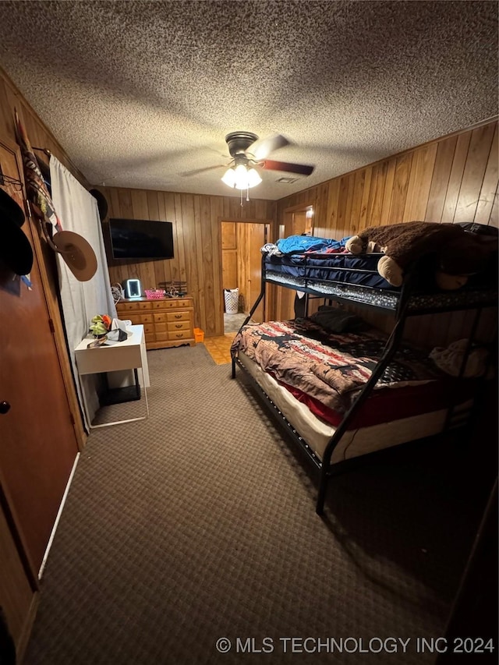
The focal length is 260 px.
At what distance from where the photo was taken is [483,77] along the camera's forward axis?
1.39m

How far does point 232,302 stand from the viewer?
21.3ft

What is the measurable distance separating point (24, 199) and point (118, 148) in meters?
1.25

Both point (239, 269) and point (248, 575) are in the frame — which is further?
point (239, 269)

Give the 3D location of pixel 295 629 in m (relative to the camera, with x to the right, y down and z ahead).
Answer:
(0.19, 1.25, 1.08)

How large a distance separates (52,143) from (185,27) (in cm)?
177

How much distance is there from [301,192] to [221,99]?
8.85 ft

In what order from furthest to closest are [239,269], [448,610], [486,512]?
1. [239,269]
2. [448,610]
3. [486,512]

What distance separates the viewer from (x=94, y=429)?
228cm

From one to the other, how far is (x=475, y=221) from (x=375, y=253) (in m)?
1.19

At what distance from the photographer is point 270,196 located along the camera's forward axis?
14.1ft

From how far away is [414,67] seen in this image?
4.34 ft

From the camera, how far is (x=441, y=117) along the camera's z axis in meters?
1.80

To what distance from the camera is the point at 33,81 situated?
1.45 metres

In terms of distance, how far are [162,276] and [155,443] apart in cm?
297

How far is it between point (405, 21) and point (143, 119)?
1.62 meters

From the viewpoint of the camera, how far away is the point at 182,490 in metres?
1.71

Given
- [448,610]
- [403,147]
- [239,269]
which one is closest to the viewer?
[448,610]

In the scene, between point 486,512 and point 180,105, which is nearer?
point 486,512

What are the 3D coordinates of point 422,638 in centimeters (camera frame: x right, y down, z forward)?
(71, 126, 106)

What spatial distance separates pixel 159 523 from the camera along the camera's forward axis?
59.2 inches

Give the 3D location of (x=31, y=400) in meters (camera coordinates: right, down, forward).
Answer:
(-1.18, 0.37, 1.39)

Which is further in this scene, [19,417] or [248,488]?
[248,488]
